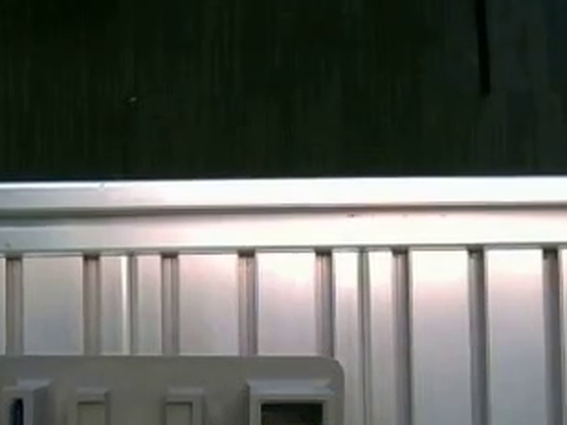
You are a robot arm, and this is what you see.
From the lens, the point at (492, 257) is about 37.8 cm away.
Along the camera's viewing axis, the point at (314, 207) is 37.9 cm out.
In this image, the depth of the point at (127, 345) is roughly 36.4 cm.
